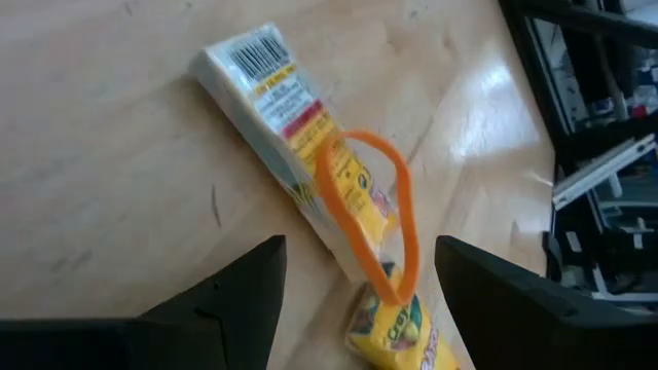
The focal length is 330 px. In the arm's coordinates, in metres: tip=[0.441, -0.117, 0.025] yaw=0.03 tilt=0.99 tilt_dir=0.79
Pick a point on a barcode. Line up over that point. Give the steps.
Barcode: pixel (259, 54)
Where the gripper would land: (341, 248)
Gap right in the picture ≈ -0.039 m
Gap up in the picture ≈ 0.056 m
Picture right, in the arm's axes = (cos(yaw), sin(yaw)) = (cos(0.03), sin(0.03)) = (1.000, 0.030)
Picture up, in the arm's axes = (-sin(yaw), cos(yaw)) = (-0.030, 1.000)
Move = gap right * picture right + gap up * picture up = -0.039 * (1.000, 0.030) + 0.056 * (-0.030, 1.000) = (-0.041, 0.055) m
Target = tip + move = (0.441, -0.117) + (-0.041, 0.055) = (0.400, -0.062) m
Distance to move = sqrt((-0.041)^2 + 0.055^2) = 0.069 m
Lined up before the move (within 0.02 m)? 0.069 >= 0.02, so no
